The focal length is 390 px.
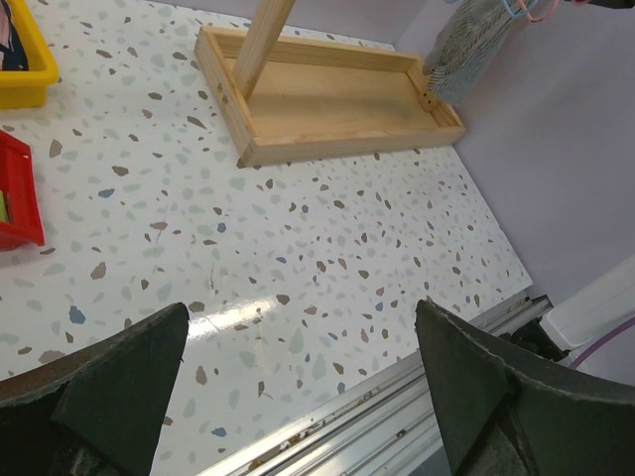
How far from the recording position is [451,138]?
0.905 metres

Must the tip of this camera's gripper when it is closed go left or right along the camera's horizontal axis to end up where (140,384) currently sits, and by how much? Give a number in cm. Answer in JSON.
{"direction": "left", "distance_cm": 4.2}

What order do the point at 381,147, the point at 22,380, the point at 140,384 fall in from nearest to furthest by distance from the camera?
the point at 22,380 < the point at 140,384 < the point at 381,147

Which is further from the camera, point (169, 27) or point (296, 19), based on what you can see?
point (296, 19)

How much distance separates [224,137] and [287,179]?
0.117 m

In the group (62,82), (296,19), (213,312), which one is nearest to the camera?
(213,312)

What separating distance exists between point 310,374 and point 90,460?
0.434m

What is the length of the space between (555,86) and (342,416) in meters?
0.734

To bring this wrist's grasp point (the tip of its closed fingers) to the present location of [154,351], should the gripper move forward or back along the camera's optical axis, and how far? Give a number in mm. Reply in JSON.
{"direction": "back", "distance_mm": 32}

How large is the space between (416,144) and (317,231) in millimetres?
364

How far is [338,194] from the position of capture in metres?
0.671

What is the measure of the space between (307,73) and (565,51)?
49.8cm

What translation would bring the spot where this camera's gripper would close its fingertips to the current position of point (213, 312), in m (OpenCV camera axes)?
(-0.126, 0.063, 0.323)

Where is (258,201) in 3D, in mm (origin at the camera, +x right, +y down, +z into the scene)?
(-98, -59, 579)

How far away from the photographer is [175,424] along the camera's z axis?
0.398 m

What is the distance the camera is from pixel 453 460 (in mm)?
109

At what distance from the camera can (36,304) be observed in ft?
1.262

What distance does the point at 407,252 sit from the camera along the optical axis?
0.693 m

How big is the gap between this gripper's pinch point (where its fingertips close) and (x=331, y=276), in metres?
0.439

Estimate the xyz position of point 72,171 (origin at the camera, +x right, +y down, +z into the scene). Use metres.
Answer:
(-0.303, -0.085, 0.462)

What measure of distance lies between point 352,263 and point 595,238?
0.507 metres

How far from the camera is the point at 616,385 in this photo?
0.069 metres

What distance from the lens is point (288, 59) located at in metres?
0.749

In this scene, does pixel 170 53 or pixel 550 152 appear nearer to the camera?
pixel 170 53

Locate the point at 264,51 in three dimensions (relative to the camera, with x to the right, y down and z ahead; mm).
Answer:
(-82, -262, 529)

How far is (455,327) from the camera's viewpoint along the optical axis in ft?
0.360

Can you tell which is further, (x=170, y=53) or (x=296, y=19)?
(x=296, y=19)
